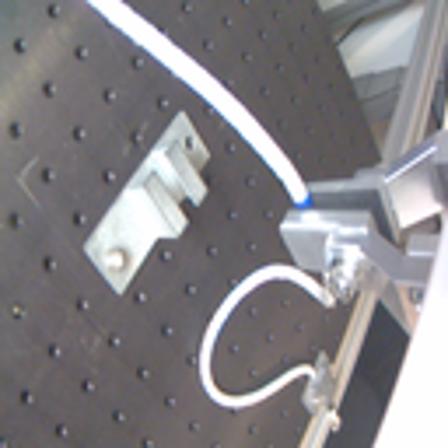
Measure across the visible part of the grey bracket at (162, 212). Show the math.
Physical size ≈ 3.5 cm
Endpoints: (128, 187), (185, 228)
Size in the image = sqrt((185 - 128)^2 + (228 - 187)^2) = 70 px
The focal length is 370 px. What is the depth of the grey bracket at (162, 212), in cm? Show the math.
Depth = focal length * physical size / size in the image = 370 * 3.5 / 70 = 18.5 cm
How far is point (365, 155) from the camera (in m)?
0.357
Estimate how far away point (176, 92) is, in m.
0.224
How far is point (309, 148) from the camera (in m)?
0.301
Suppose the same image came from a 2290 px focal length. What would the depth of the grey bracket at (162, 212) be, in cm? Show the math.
Depth = focal length * physical size / size in the image = 2290 * 3.5 / 70 = 114.5 cm
